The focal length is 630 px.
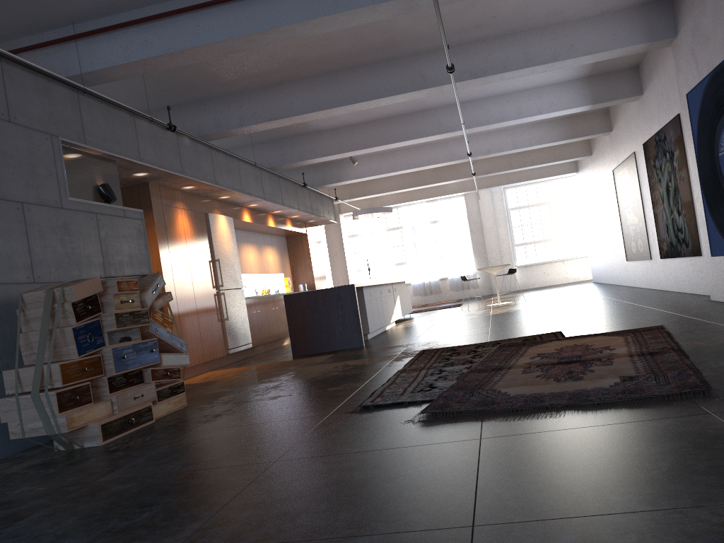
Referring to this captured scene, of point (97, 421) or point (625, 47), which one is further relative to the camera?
point (625, 47)

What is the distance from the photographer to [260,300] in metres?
11.7

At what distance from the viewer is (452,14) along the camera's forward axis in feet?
24.8

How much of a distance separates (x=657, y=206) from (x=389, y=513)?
10.2 meters

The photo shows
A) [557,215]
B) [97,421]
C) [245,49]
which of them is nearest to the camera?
[97,421]

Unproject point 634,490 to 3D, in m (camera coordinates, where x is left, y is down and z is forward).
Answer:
(-0.86, 0.72, 2.18)

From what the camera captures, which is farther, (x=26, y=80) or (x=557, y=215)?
(x=557, y=215)

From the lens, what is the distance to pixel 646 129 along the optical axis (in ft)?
36.2

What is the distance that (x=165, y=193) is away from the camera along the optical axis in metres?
8.76

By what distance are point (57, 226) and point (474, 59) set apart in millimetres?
5669

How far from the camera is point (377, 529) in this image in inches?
86.1

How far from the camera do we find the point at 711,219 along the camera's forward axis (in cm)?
785

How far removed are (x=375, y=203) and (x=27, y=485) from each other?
1737cm

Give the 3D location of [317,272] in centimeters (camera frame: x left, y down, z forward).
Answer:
(177, -32, 1567)

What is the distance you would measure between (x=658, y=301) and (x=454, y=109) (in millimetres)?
4935

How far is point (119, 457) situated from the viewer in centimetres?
412

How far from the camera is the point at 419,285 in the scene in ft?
75.1

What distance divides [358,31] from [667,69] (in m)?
4.88

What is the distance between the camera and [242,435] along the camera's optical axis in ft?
13.7

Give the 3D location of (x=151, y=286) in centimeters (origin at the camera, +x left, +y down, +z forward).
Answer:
(215, 1, 569)

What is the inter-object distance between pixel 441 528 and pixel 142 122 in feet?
22.4

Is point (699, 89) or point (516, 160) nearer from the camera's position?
point (699, 89)

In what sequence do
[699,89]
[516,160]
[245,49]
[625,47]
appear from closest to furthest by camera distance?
[245,49] → [699,89] → [625,47] → [516,160]
